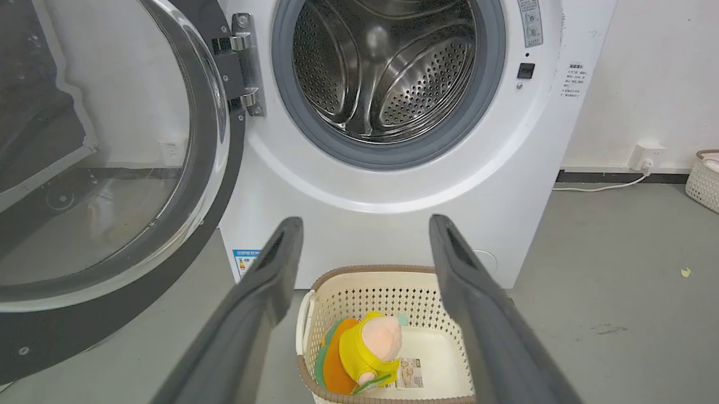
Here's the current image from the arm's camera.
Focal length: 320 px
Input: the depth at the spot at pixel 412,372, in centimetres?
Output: 56.2 cm
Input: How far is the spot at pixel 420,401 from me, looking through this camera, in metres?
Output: 0.380 m
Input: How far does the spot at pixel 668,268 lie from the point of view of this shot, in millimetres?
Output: 776 mm
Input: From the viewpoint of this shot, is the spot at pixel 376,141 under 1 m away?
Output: yes
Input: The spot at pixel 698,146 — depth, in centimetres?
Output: 106.6 cm
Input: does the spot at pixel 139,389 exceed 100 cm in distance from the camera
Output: no
